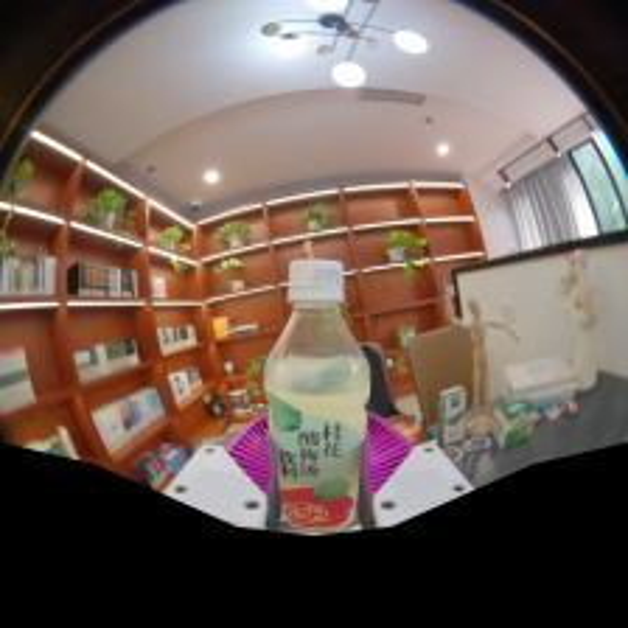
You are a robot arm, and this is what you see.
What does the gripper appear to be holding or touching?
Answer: It appears to be holding a clear bottle of pale yellow drink with a white cap.
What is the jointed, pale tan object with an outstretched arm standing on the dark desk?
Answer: It is a wooden artist's mannequin.
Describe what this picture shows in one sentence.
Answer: A wide-angle view of an office or study shows a bottled drink in front of the gripper, with wooden shelves of books and green plants behind it and a dark desk on the right.
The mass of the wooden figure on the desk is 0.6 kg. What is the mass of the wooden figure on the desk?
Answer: 0.6 kg
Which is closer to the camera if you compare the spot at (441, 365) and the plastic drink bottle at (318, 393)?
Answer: The plastic drink bottle.
